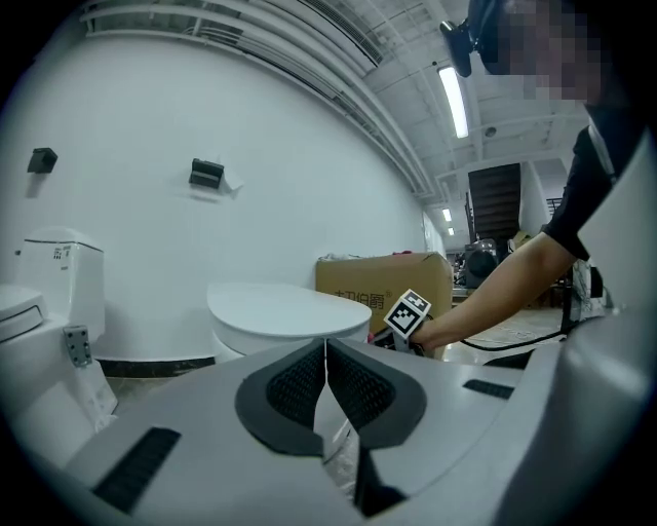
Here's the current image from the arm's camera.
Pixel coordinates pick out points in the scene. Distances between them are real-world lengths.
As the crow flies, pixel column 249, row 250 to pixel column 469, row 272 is 343 cm.
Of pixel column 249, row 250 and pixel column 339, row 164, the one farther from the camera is pixel column 339, row 164.
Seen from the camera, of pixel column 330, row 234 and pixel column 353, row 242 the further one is pixel column 353, row 242.
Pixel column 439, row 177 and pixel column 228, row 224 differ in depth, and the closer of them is pixel column 228, row 224.
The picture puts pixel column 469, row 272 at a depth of 227 cm.
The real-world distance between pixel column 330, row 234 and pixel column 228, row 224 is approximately 76 cm.
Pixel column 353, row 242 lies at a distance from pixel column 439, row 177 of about 273 cm.
